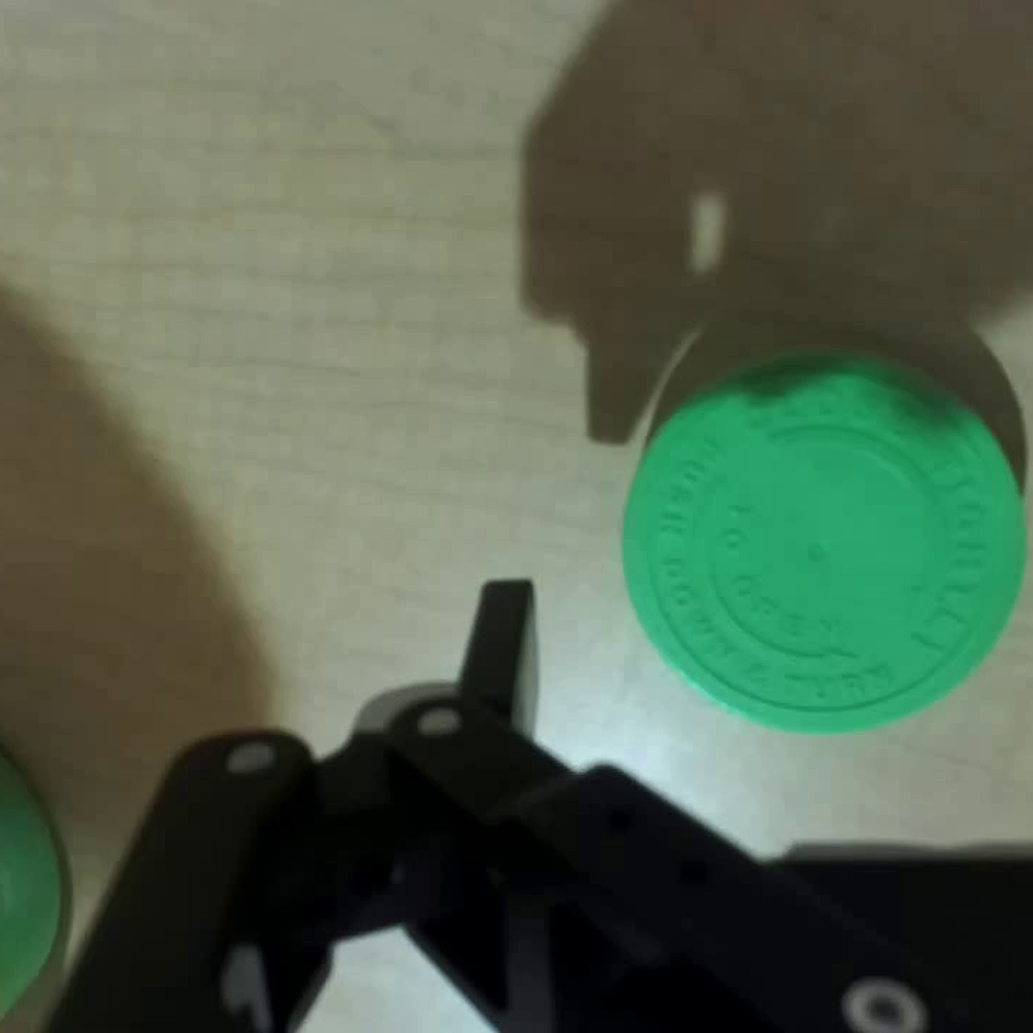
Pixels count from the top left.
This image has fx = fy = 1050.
The real width of the lid is roughly 2.8 in.
Measured from the camera, the lid is 7.3 in away.
